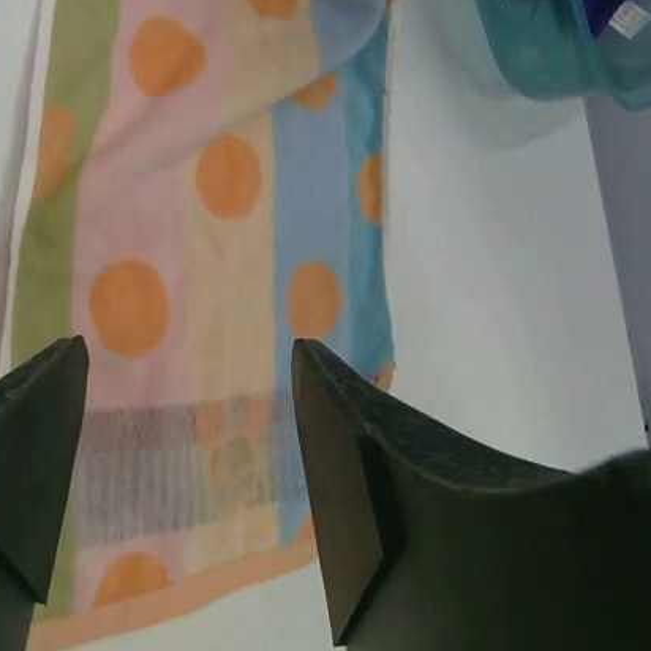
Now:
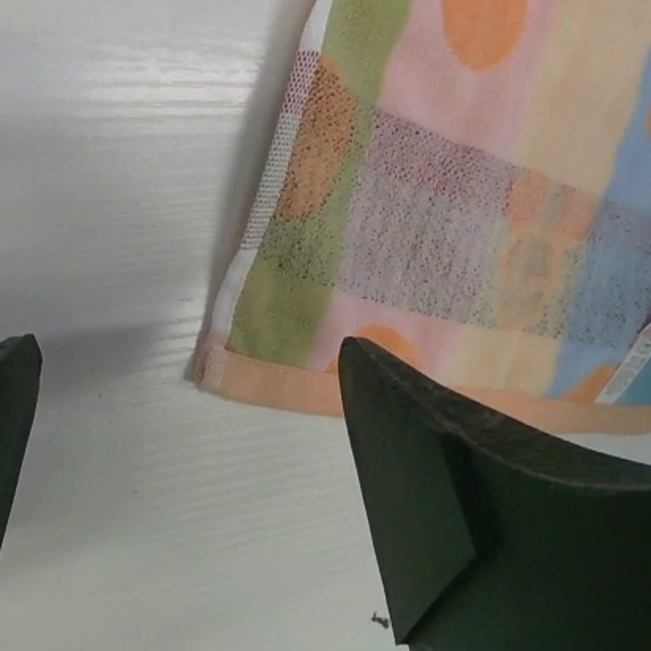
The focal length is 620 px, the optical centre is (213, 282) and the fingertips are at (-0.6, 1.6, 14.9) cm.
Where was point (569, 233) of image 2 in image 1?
[258, 424]
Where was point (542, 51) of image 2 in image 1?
[189, 322]
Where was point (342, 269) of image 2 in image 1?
[79, 532]
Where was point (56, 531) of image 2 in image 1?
out of view
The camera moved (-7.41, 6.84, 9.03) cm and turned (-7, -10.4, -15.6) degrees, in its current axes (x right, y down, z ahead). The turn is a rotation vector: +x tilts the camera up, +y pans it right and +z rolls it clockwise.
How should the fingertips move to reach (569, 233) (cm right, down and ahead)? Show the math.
Same point in image 1: (258, 424)
Lens distortion: small
Without the rotation = (258, 424) rotated by (7, 10.4, 15.6) degrees = (340, 371)
Shift in x = 340 - 569 = -229 px
Pixels from centre = 340 - 213 = 127 px
Depth = (focal length * move right - pixels from centre * move ahead) / shift = (620 * (-7.41) - 127 * 9.03) / (-229) = (-4594.2 - 1146.81) / (-229) = -5741.01 / (-229) = 25.1 cm
Right of the camera ~ 14.6 cm
Down from the camera ~ -2.0 cm
Offset = (right, down, depth) - fingertips = (14.6, -2.0, 25.1) - (-0.6, 1.6, 14.9) = (15.2, -3.6, 10.2) cm
If I closed now, would that point be between the fingertips? no
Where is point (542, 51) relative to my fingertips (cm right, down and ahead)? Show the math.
Same point in image 1: (189, 322)
Lens distortion: small
Without the rotation = (189, 322) rotated by (7, 10.4, 15.6) degrees = (301, 254)
Shift in x = 301 - 542 = -241 px
Pixels from centre = 301 - 213 = 88 px
Depth = (focal length * move right - pixels from centre * move ahead) / shift = (620 * (-7.41) - 88 * 9.03) / (-241) = (-4594.2 - 794.64) / (-241) = -5388.84 / (-241) = 22.4 cm
Right of the camera ~ 12.1 cm
Down from the camera ~ -8.4 cm
Offset = (right, down, depth) - fingertips = (12.1, -8.4, 22.4) - (-0.6, 1.6, 14.9) = (12.7, -10.0, 7.5) cm
If I closed now, would that point be between the fingertips? no
